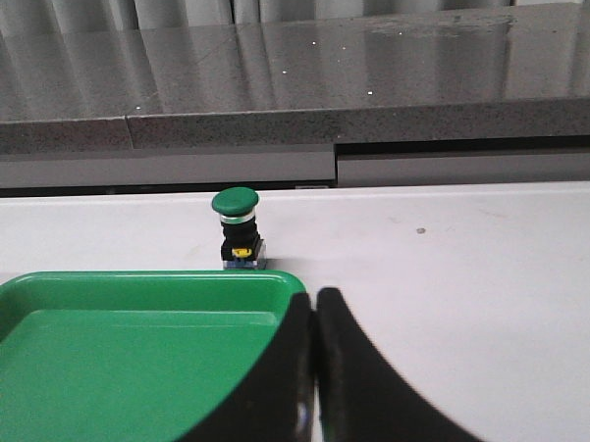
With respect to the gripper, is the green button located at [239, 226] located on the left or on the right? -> left
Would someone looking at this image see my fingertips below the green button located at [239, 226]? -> yes
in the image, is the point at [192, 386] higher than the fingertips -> no
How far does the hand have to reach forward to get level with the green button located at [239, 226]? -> 25.4 centimetres
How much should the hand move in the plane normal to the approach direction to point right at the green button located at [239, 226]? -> 6.2 centimetres to the left, 8.8 centimetres down
